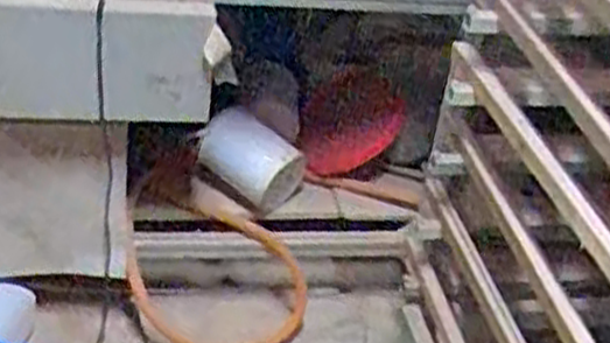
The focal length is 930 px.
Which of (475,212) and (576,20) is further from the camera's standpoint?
(475,212)

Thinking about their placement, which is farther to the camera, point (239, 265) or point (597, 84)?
point (239, 265)

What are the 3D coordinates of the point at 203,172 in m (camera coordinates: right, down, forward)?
(-0.241, 0.001, 2.217)

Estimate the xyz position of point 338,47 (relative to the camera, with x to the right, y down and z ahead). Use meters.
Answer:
(0.071, -0.262, 1.961)

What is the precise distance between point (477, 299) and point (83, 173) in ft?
2.605

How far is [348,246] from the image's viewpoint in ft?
7.078

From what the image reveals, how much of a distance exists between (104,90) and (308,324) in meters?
0.763

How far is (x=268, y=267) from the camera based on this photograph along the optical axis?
6.831 ft

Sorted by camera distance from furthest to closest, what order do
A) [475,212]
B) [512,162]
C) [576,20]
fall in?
1. [475,212]
2. [512,162]
3. [576,20]

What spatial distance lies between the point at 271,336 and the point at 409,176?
48.1 cm

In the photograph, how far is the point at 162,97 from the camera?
1.708 meters

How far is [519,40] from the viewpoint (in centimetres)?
158.3

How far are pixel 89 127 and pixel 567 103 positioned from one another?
87.3 cm

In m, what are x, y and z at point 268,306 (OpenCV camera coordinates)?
(-0.082, 0.306, 2.125)

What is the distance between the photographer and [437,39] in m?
1.748

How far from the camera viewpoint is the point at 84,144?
1773 millimetres

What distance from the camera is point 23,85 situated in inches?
67.43

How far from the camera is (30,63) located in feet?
5.558

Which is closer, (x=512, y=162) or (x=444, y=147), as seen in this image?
(x=512, y=162)

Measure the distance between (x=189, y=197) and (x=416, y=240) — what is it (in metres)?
0.616

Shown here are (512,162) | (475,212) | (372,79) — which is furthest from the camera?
(372,79)

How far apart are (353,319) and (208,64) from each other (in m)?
0.676

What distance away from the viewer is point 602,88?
1670 millimetres
